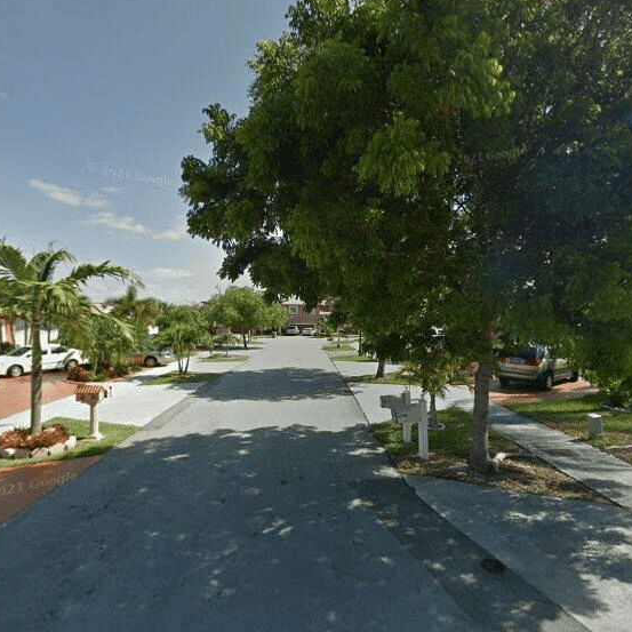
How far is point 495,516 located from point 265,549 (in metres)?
3.05

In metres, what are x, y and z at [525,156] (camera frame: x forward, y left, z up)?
(4.94, -2.65, 2.03)

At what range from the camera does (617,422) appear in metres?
9.24

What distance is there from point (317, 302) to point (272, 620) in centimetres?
438

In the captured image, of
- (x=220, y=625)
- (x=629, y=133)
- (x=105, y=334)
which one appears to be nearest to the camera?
(x=220, y=625)

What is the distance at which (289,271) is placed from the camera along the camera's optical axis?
231 inches

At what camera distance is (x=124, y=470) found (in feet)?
22.6

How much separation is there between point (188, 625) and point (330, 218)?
13.6ft

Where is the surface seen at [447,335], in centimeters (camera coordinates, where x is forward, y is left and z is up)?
(622, -211, -31)

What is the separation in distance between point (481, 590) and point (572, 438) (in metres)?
6.07

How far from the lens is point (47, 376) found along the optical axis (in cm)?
1822

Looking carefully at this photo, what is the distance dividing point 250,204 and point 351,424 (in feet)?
22.5

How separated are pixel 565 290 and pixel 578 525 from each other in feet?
10.5

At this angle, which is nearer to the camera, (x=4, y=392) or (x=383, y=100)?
(x=383, y=100)

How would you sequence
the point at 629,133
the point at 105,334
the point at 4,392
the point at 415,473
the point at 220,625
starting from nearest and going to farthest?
the point at 220,625 → the point at 629,133 → the point at 415,473 → the point at 4,392 → the point at 105,334

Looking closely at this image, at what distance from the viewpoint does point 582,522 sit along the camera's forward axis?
4926mm

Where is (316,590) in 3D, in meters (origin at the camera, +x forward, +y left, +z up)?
(3.75, 0.00, -2.67)

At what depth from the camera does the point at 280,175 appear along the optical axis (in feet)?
16.4

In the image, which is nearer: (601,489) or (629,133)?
(629,133)

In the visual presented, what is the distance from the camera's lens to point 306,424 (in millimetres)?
9980

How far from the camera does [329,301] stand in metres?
7.78

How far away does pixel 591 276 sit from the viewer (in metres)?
3.70

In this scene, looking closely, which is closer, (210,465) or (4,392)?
(210,465)
